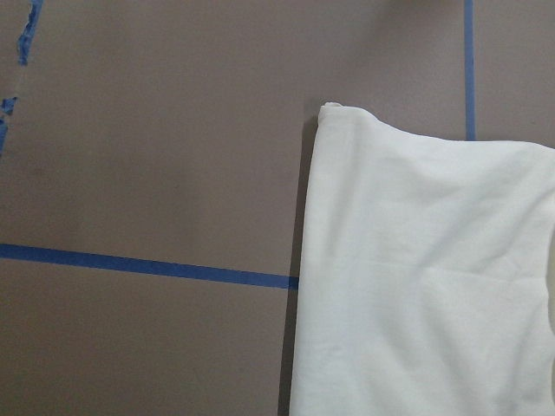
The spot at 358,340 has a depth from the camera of 32 cm.
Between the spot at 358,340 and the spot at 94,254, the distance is 21 cm.
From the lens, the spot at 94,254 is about 30 cm away.
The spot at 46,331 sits 28 cm from the camera.
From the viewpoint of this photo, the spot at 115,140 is 32 cm away.
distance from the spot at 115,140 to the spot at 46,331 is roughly 15 cm
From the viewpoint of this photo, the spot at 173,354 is 29 cm away.
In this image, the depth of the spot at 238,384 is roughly 30 cm.
